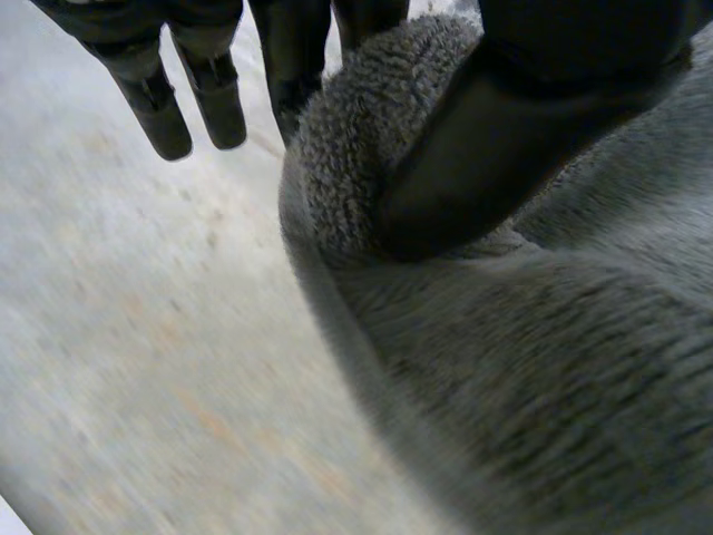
Checking pixel [117, 320] against pixel [1, 107], the one with less depth is pixel [117, 320].
Checking pixel [60, 56] against pixel [260, 363], the one with less depth is pixel [260, 363].
Checking pixel [337, 430] against pixel [128, 222], the one with less depth is pixel [337, 430].
The estimated distance from pixel [168, 455] to pixel [117, 320] is 189 millimetres.
Pixel [168, 455] is at a depth of 524 millimetres.
